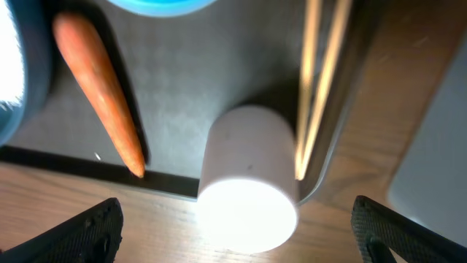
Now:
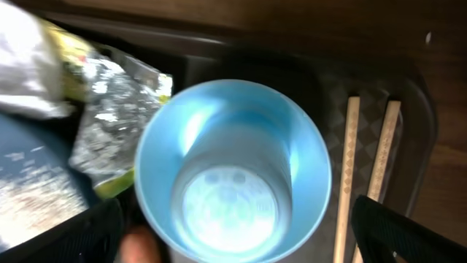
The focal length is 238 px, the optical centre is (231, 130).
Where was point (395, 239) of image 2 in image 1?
on the gripper
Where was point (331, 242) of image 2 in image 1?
[303, 32]
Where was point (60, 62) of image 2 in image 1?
out of view
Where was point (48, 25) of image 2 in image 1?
out of view
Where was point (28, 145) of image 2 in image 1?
out of view
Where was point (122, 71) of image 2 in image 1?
out of view
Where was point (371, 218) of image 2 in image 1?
on the gripper
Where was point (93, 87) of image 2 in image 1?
out of view
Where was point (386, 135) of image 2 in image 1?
out of view
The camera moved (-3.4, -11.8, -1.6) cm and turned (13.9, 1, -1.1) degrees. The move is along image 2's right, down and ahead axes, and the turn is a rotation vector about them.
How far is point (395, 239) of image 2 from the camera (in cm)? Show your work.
Same point in image 1: it moves with the camera, so can't triangulate
Depth by eye ≈ 7.1 cm
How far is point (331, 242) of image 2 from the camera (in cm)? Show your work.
Same point in image 1: (303, 32)
Lens distortion: small
Corrected for the turn = (303, 32) rotated by (-13.9, -1, 1.1) degrees = (295, 96)
Disparity in y = 96 - 242 = -146 px
Pixels from centre = 96 - 130 = -34 px
Depth = (focal length * move down - pixels from centre * move ahead) / disparity = (238 * (-11.8) - (-34) * (-1.6)) / (-146) = (-2808.4 - 54.4) / (-146) = -2862.8 / (-146) = 19.6 cm
